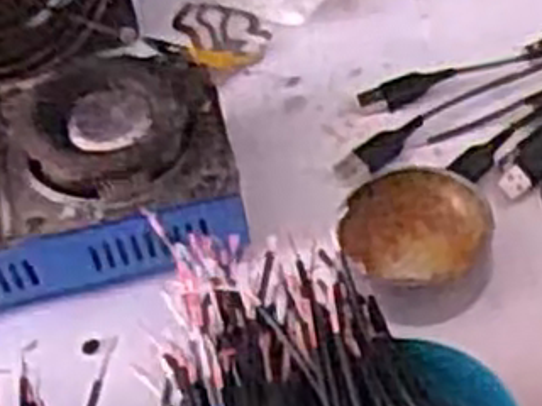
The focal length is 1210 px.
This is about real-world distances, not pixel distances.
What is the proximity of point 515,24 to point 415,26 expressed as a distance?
5.1 centimetres

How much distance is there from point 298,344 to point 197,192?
99mm

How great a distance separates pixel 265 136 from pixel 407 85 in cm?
7.1

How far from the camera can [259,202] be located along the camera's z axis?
21.14 inches

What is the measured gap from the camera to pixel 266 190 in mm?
544

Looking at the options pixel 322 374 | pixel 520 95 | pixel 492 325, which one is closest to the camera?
pixel 322 374

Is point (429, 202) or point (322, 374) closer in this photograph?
point (322, 374)

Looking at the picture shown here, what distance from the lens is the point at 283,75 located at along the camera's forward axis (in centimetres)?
59.6

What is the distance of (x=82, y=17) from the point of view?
0.611 metres

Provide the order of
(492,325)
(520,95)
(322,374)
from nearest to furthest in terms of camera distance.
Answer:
(322,374) → (492,325) → (520,95)

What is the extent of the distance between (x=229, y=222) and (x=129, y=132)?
2.12 inches

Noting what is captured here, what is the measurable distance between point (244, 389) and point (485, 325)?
12.0 cm

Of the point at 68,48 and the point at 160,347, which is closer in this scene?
the point at 160,347

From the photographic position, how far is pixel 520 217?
51.6 cm

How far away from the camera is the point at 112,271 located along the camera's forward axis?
46.6 cm

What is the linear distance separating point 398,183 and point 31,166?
5.89 inches

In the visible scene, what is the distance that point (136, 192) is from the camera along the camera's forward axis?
49.5 cm

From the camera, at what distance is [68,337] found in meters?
0.453

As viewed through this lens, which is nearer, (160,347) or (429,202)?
(160,347)

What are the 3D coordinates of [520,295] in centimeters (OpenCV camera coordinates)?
(10.4, 3.8, 49.6)

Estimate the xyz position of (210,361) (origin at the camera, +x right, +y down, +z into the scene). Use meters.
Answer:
(-0.021, 0.055, 0.429)

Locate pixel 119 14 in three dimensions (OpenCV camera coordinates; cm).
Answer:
(-7.4, -9.4, 62.0)

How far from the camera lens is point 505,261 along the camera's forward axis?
0.508 metres
